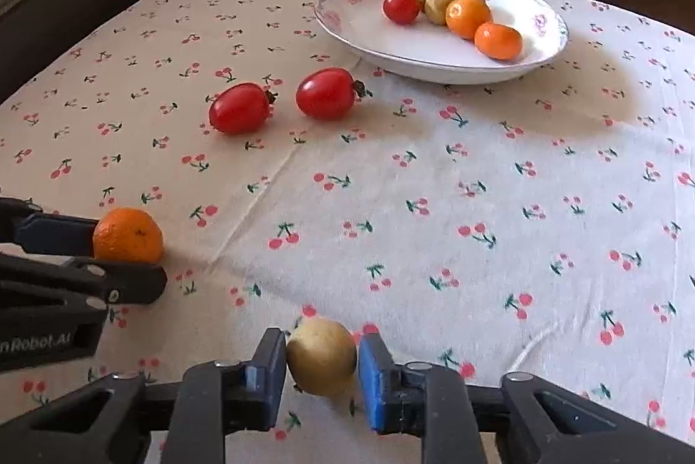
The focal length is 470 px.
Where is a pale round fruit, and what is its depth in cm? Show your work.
Location: (320, 346)
Edge pixels: (321, 318), (321, 395)
Apparent size = 395 - 318 = 77 px
Real size ≈ 2.4 cm
Distance from the camera = focal length * real size / apparent size = 470 * 2.4 / 77 = 14.6 cm
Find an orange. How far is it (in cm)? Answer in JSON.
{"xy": [126, 233], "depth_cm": 19.7}
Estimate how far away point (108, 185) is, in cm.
25.4
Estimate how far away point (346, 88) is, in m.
0.26
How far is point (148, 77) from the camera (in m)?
0.32
